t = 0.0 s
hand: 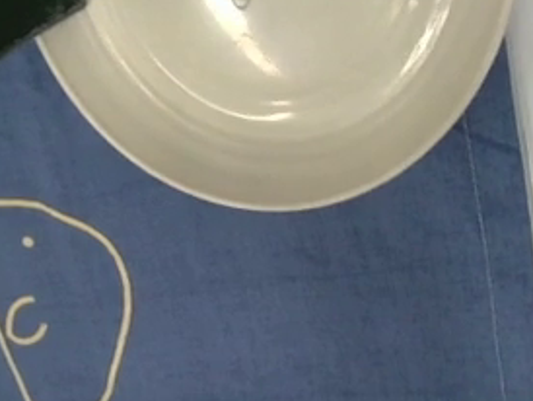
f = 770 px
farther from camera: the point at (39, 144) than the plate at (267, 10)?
Yes

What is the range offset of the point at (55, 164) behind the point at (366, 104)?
12.3 cm

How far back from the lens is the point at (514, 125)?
33.0 cm

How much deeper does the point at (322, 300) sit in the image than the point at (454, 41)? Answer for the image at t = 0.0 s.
10.4 cm

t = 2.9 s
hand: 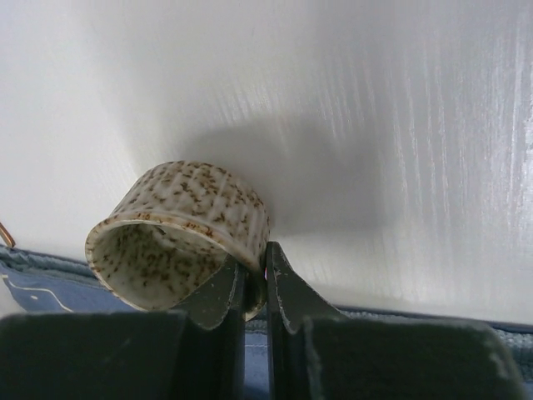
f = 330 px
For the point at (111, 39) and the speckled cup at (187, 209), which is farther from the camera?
The point at (111, 39)

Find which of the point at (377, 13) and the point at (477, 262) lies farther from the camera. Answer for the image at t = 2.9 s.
The point at (477, 262)

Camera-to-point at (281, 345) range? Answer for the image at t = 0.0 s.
40.1 cm

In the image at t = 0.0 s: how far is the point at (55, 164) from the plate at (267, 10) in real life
17.5 cm

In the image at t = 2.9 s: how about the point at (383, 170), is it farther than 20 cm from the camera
No

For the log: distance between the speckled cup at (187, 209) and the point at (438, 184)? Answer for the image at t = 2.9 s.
8.6 cm

